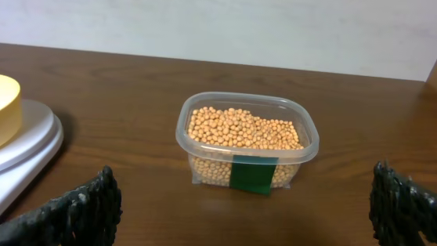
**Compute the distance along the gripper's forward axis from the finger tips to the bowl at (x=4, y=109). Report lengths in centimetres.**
15.5

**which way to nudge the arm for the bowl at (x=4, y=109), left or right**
left

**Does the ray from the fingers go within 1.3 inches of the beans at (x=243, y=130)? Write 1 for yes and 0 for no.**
0

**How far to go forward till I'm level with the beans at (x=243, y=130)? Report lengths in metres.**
0.188

